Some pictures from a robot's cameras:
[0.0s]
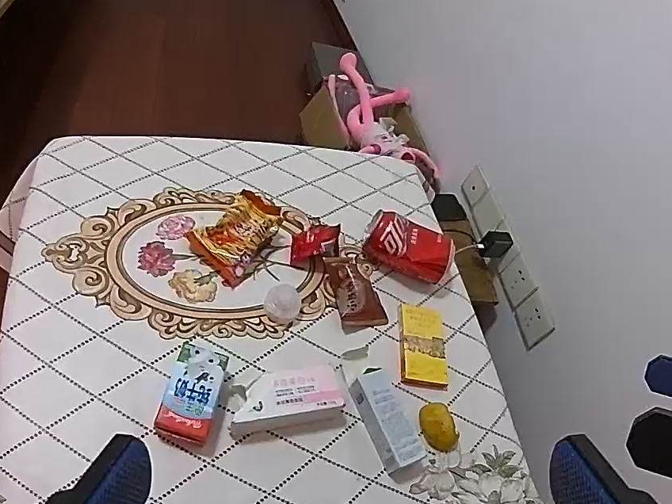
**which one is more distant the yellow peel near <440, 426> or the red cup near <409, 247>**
The red cup.

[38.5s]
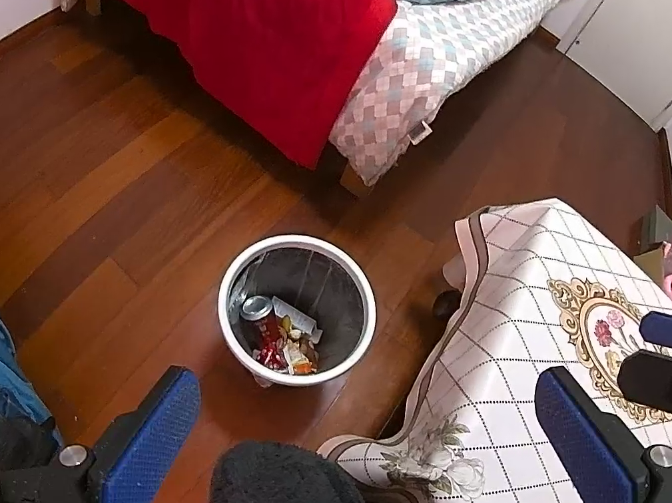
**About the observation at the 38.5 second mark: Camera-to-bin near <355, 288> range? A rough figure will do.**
68 cm.

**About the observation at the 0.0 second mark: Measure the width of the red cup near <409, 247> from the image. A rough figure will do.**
7 cm.

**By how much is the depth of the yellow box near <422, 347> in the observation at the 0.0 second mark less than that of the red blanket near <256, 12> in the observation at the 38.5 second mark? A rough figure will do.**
23 cm.

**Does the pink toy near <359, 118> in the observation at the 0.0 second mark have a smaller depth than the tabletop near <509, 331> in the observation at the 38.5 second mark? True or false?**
False.

